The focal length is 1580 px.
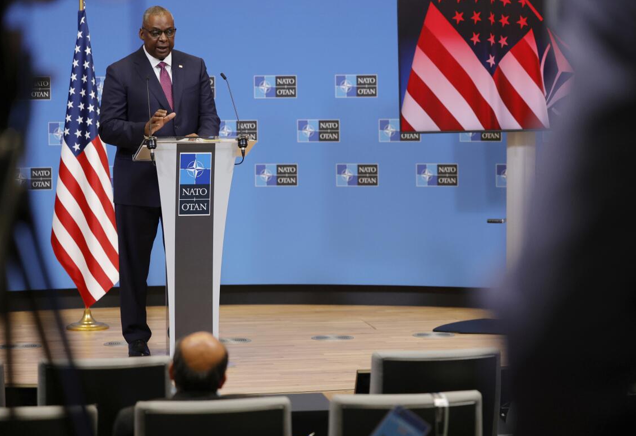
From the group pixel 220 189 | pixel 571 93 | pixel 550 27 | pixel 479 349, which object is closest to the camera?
pixel 571 93

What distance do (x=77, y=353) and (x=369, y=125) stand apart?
40.0 feet

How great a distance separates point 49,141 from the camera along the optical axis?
12.6 metres

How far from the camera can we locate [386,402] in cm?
378

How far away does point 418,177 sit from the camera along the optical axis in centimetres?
1286

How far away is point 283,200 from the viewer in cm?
1299

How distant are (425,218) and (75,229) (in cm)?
339

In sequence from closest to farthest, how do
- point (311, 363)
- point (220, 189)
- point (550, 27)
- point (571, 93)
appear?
point (571, 93), point (550, 27), point (220, 189), point (311, 363)

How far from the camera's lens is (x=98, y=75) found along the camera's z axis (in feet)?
40.9

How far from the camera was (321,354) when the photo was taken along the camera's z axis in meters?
8.73

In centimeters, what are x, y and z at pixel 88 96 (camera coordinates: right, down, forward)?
(-158, -84, 1091)

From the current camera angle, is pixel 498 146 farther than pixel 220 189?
Yes

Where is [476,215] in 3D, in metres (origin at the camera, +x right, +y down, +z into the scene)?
(1.28, -0.02, 12.76)

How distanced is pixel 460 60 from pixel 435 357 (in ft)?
18.0

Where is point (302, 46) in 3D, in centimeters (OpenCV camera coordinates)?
(-13, -140, 1285)

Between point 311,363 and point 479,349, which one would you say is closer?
point 479,349

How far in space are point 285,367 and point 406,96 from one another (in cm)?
264

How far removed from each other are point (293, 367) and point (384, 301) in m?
4.93

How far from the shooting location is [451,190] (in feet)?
42.0

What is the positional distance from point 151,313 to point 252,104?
1.95 metres

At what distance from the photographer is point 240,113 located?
12762 mm

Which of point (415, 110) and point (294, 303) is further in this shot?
point (294, 303)

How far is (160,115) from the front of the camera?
22.6 feet
